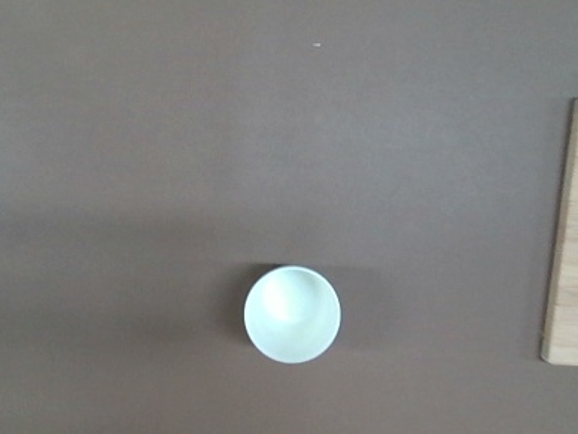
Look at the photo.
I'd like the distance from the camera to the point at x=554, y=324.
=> 51.6 centimeters
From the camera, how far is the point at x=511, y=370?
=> 53.1 centimeters
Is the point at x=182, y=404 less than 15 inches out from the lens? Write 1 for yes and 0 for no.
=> 0
